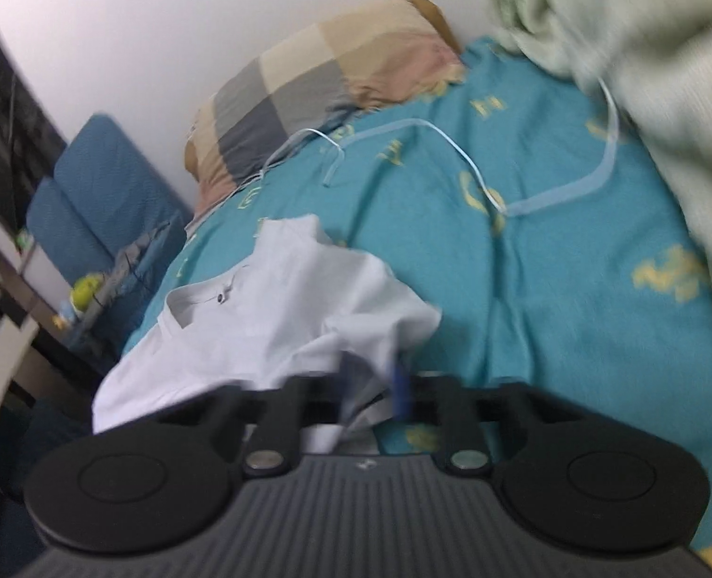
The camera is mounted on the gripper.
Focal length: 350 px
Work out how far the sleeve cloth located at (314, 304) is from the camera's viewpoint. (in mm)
Somewhere near 203 mm.
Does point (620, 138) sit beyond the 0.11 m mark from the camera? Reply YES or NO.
YES
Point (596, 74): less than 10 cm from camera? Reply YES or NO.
NO
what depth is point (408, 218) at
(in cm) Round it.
Depth: 31 cm.
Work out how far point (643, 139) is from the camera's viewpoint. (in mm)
It's roughly 161 mm from the lens.
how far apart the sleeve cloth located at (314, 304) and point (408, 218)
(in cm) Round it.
Looks like 15 cm.
